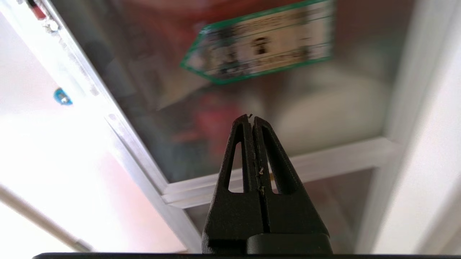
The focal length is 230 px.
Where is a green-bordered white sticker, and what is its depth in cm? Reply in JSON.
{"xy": [272, 40], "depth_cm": 40.2}
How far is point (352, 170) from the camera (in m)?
0.622
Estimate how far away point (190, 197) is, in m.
0.631
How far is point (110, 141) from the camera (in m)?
0.497
